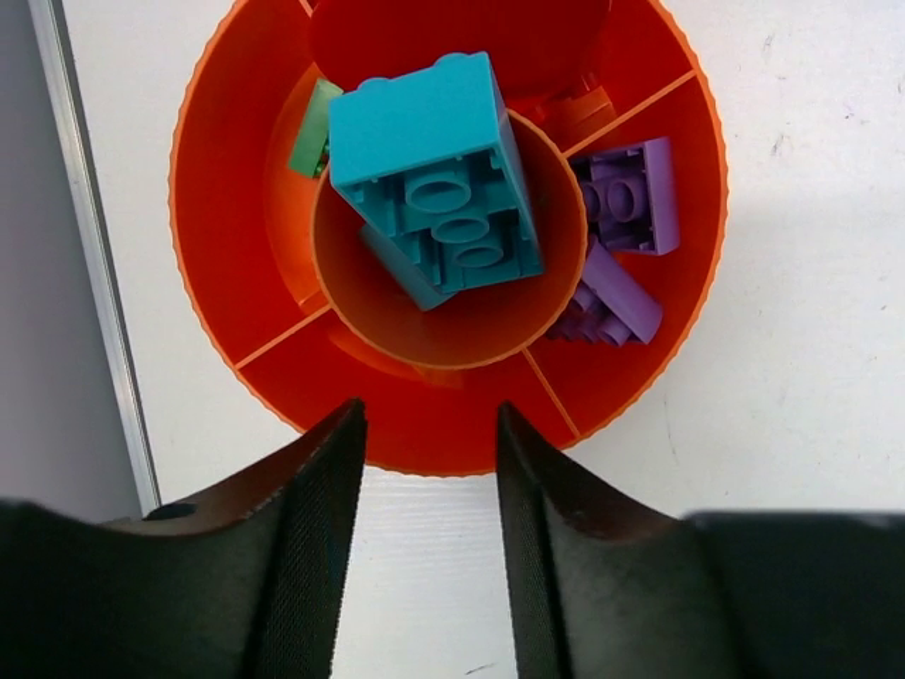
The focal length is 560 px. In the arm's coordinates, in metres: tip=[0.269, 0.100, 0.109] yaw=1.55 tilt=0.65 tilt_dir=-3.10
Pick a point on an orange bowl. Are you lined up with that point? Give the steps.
Orange bowl: at (241, 208)
Spot straight below the gripper: (451, 330)
Error right in the picture ≈ -0.062 m
Error up in the picture ≈ 0.053 m
Picture right, in the arm's axes = (cos(yaw), sin(yaw)) = (cos(1.55), sin(1.55)) = (0.021, 1.000)
Picture up, in the arm's axes = (-sin(yaw), cos(yaw)) = (-1.000, 0.021)
Move = error right · picture right + error up · picture up = -0.062 · (0.021, 1.000) + 0.053 · (-1.000, 0.021) = (-0.054, -0.061) m
Goal = tip + move = (0.269, 0.100) + (-0.054, -0.061) = (0.215, 0.039) m
Distance to move = √((-0.054)² + (-0.061)²) = 0.081 m
Lined up (within 0.02 m)? 0.081 ≥ 0.02, so no
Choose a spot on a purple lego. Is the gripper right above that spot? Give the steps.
Purple lego: at (627, 183)
Spot straight below the gripper: (451, 330)
Error right in the picture ≈ 0.056 m
Error up in the picture ≈ 0.060 m
Picture right, in the arm's axes = (cos(yaw), sin(yaw)) = (cos(1.55), sin(1.55)) = (0.021, 1.000)
Picture up, in the arm's axes = (-sin(yaw), cos(yaw)) = (-1.000, 0.021)
Move = error right · picture right + error up · picture up = 0.056 · (0.021, 1.000) + 0.060 · (-1.000, 0.021) = (-0.059, 0.057) m
Goal = tip + move = (0.269, 0.100) + (-0.059, 0.057) = (0.210, 0.157) m
Distance to move = √((-0.059)² + 0.057²) = 0.082 m
Lined up (within 0.02 m)? 0.082 ≥ 0.02, so no
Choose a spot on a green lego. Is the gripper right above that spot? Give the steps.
Green lego: at (308, 156)
Spot straight below the gripper: (451, 330)
Error right in the picture ≈ -0.045 m
Error up in the picture ≈ 0.070 m
Picture right, in the arm's axes = (cos(yaw), sin(yaw)) = (cos(1.55), sin(1.55)) = (0.021, 1.000)
Picture up, in the arm's axes = (-sin(yaw), cos(yaw)) = (-1.000, 0.021)
Move = error right · picture right + error up · picture up = -0.045 · (0.021, 1.000) + 0.070 · (-1.000, 0.021) = (-0.071, -0.044) m
Goal = tip + move = (0.269, 0.100) + (-0.071, -0.044) = (0.198, 0.056) m
Distance to move = √((-0.071)² + (-0.044)²) = 0.084 m
Lined up (within 0.02 m)? 0.084 ≥ 0.02, so no
